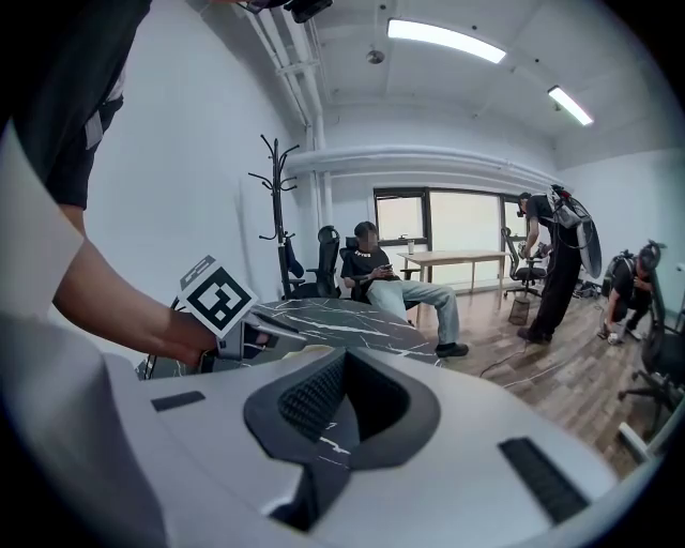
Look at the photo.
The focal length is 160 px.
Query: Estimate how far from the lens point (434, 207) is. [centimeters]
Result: 244.9
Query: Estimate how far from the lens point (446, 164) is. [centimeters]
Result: 184.2
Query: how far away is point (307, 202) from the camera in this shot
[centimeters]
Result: 217.0
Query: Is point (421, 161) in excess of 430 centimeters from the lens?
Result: No.
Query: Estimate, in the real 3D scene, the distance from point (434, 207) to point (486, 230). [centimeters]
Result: 117.6
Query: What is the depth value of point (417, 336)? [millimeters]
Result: 383
